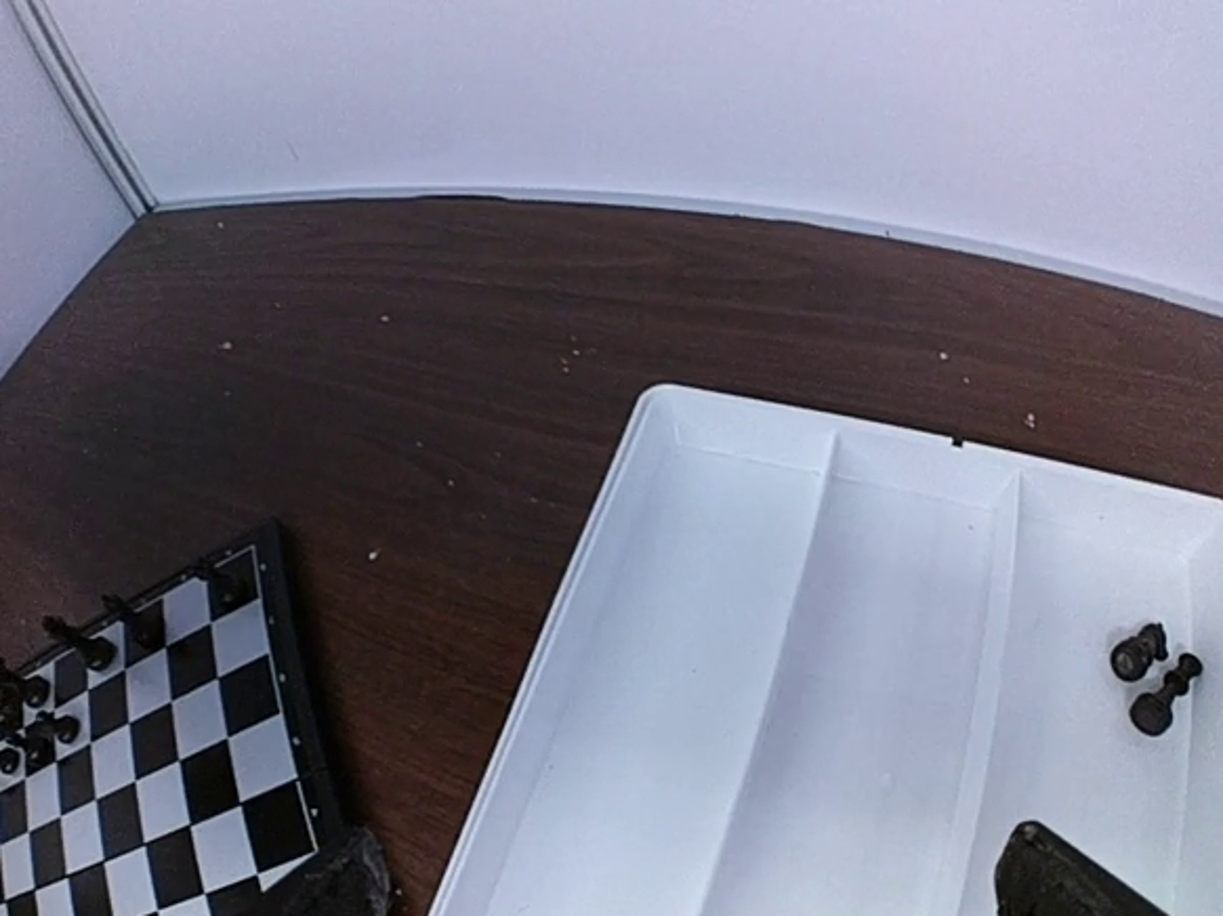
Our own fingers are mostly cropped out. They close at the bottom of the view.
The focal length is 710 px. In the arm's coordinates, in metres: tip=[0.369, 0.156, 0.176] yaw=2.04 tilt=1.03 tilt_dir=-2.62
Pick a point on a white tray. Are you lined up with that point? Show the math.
White tray: pixel (820, 667)
Where the gripper would land if it went straight down: (741, 913)
Error right in the picture ≈ 0.035 m
Error up in the picture ≈ 0.093 m
Picture right, in the arm's axes = (cos(yaw), sin(yaw)) = (cos(2.04), sin(2.04)) = (-0.452, 0.892)
Picture up, in the arm's axes = (-sin(yaw), cos(yaw)) = (-0.892, -0.452)
Move = error right * picture right + error up * picture up = 0.035 * (-0.452, 0.892) + 0.093 * (-0.892, -0.452) = (-0.099, -0.011) m
Goal = tip + move = (0.369, 0.156) + (-0.099, -0.011) = (0.270, 0.145) m
Length of the move = sqrt((-0.099)^2 + (-0.011)^2) = 0.100 m
Lined up (within 0.02 m)? 0.100 >= 0.02, so no
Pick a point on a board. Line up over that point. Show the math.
Board: pixel (190, 797)
Where the gripper would land if it went straight down: (741, 913)
Error right in the picture ≈ -0.240 m
Error up in the picture ≈ 0.027 m
Picture right, in the arm's axes = (cos(yaw), sin(yaw)) = (cos(2.04), sin(2.04)) = (-0.452, 0.892)
Picture up, in the arm's axes = (-sin(yaw), cos(yaw)) = (-0.892, -0.452)
Move = error right * picture right + error up * picture up = -0.240 * (-0.452, 0.892) + 0.027 * (-0.892, -0.452) = (0.084, -0.226) m
Goal = tip + move = (0.369, 0.156) + (0.084, -0.226) = (0.453, -0.070) m
Length of the move = sqrt(0.084^2 + (-0.226)^2) = 0.241 m
Lined up to begin with (within 0.02 m)? 0.241 >= 0.02, so no
